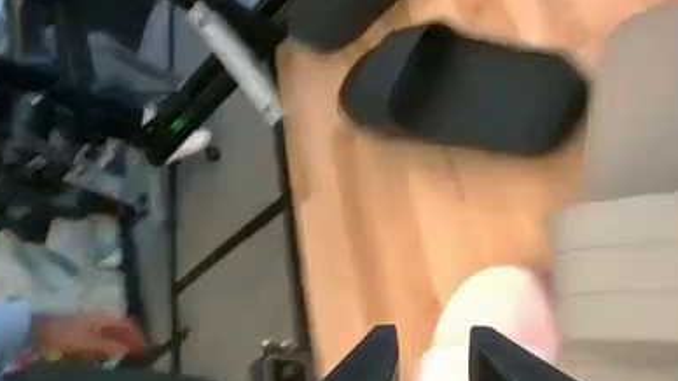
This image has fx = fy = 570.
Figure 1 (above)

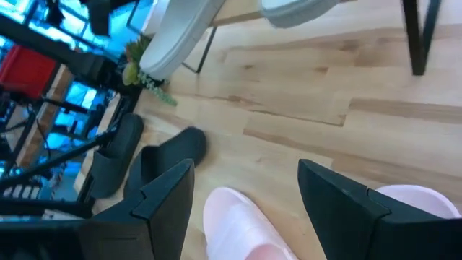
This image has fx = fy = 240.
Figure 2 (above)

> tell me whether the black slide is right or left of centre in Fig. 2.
Left
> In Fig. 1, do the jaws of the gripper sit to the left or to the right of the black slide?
Left
